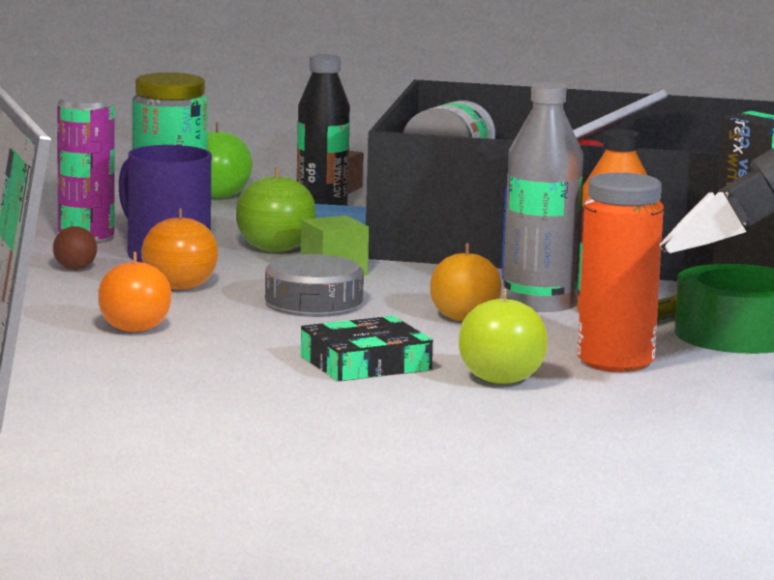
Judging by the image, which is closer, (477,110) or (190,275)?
(190,275)

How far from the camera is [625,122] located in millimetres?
2677

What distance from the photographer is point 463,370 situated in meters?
2.164

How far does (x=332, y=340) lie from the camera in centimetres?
214.0

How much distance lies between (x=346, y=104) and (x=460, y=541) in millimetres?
897

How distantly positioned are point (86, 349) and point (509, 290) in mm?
386

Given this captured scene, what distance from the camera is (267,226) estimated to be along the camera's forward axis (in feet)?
8.110

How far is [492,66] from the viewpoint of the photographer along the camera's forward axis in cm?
343.2

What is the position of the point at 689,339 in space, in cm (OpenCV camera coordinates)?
(25.3, 4.2, 225.5)

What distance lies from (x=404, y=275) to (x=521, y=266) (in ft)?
0.486

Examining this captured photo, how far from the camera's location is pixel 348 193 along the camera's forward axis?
2738 mm

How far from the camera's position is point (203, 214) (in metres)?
2.456

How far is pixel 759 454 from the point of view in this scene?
1983mm

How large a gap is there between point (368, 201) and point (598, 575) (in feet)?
2.619

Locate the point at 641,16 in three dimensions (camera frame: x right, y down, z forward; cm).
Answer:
(36.2, -38.8, 382.5)

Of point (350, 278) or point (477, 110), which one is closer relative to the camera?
point (350, 278)

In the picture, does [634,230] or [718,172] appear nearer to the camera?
[634,230]

